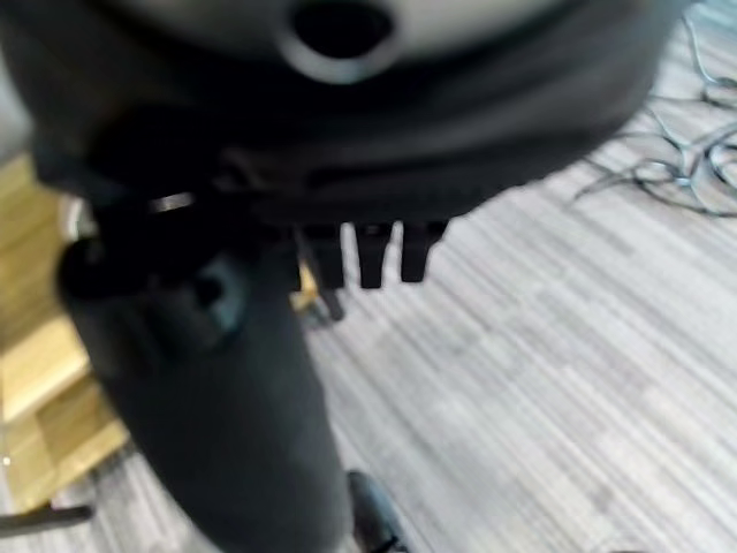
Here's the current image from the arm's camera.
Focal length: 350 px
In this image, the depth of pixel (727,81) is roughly seventy-two centimetres.
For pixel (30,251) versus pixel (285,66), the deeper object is pixel (30,251).
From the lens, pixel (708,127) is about sixty-nine centimetres away.
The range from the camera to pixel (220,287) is seven centimetres.
